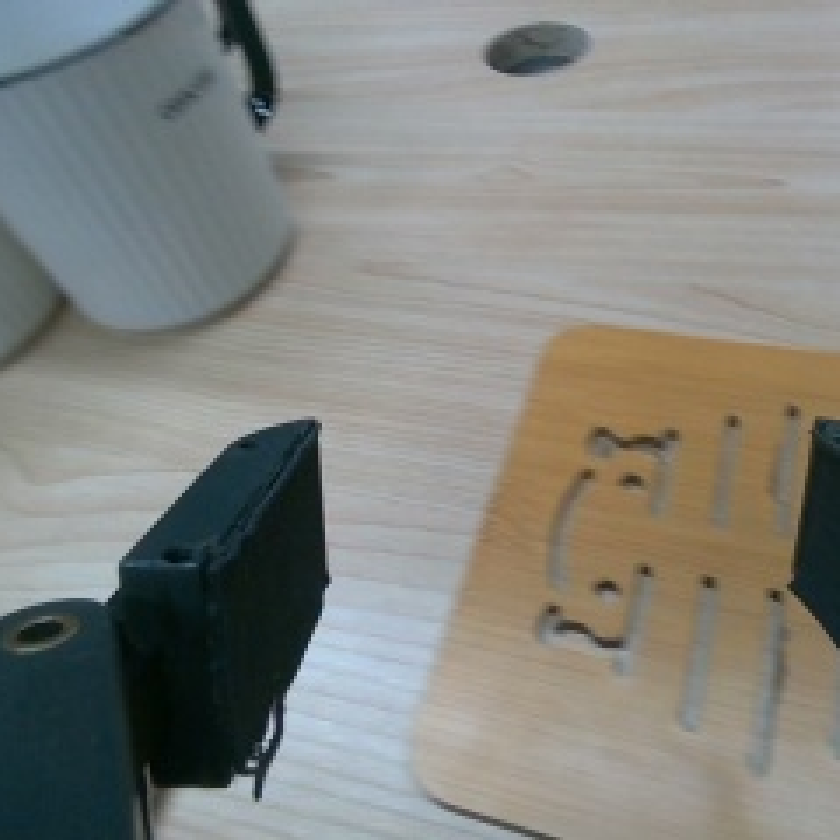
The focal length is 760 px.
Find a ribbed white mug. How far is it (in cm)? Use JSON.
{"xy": [71, 96], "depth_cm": 19.7}
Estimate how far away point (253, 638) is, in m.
0.07
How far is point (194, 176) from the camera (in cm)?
23.1
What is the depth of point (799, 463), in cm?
19.7
